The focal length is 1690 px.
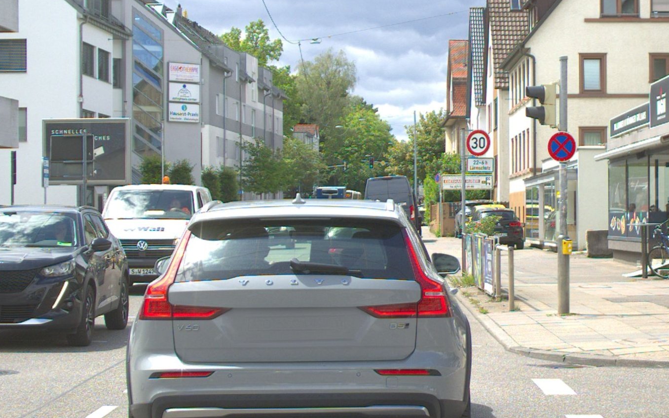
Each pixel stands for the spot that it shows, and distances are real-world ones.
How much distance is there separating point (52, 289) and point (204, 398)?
10245 mm

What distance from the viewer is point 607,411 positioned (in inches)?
474

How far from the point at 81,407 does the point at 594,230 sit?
130ft

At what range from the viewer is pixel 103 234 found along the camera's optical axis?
19.5 meters

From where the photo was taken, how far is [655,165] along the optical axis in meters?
44.2

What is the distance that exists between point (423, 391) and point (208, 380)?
3.41 feet

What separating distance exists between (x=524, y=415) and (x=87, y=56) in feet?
229

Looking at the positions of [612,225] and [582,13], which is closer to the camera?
[612,225]

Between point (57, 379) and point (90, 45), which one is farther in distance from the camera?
point (90, 45)

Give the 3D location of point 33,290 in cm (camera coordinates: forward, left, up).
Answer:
(1798, 318, -86)

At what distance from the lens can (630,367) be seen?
1602cm

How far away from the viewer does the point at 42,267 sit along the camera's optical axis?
1833 centimetres

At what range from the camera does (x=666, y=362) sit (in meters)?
15.6

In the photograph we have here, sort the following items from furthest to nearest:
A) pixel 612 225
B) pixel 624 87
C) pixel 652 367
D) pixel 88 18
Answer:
pixel 88 18 → pixel 624 87 → pixel 612 225 → pixel 652 367

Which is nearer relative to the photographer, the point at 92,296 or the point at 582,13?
the point at 92,296

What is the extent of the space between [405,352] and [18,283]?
10529 mm

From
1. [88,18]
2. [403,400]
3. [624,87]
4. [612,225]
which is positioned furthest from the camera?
[88,18]

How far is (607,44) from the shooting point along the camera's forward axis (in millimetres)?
65772

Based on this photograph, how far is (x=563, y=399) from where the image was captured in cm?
1295

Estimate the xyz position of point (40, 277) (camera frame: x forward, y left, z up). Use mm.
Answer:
(18106, 3134, -725)

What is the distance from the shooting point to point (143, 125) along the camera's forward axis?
73032mm

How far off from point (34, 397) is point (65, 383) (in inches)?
47.3

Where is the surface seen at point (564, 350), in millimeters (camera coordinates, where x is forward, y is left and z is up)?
(17383, -2372, -1448)
